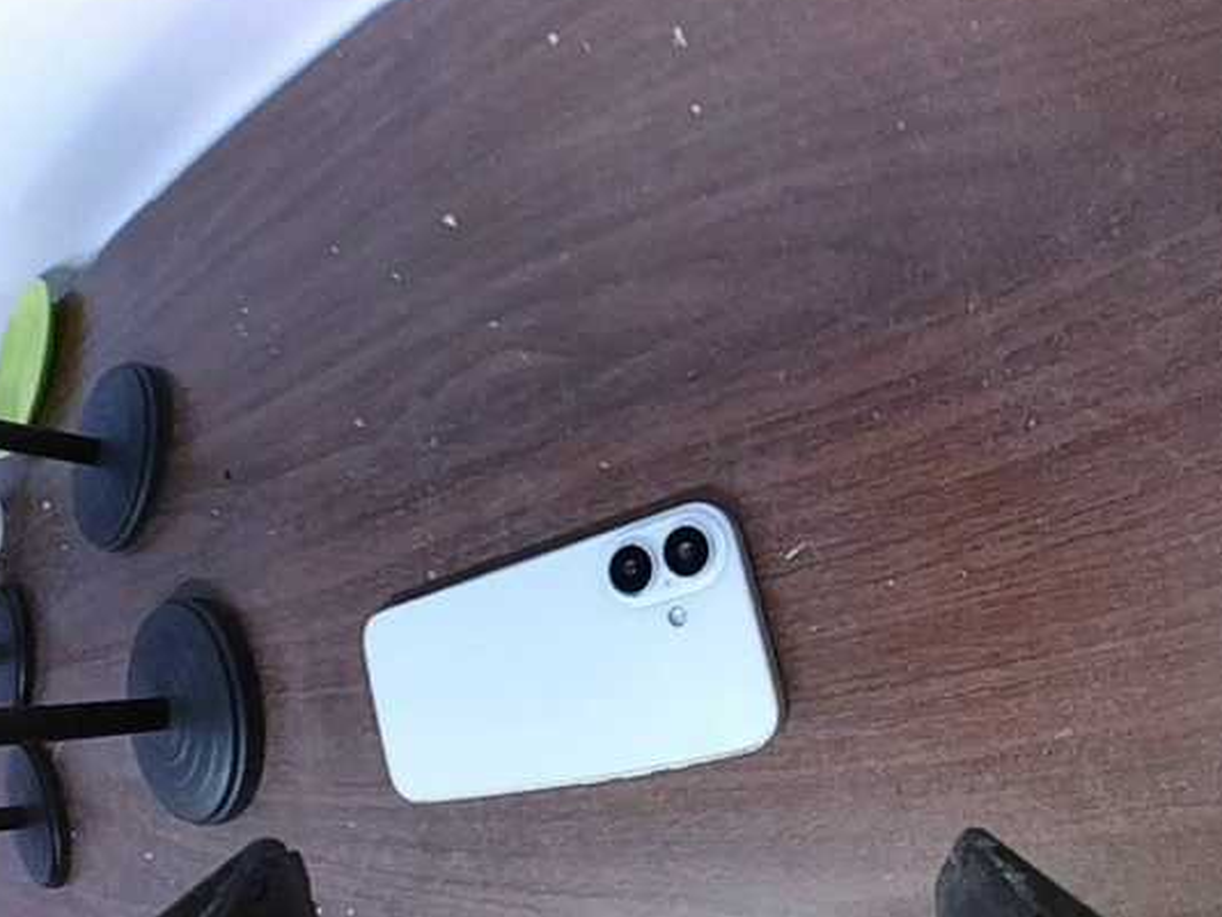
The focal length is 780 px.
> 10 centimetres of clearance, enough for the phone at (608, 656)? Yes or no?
Yes.
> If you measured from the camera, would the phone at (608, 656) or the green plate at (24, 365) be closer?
The phone.
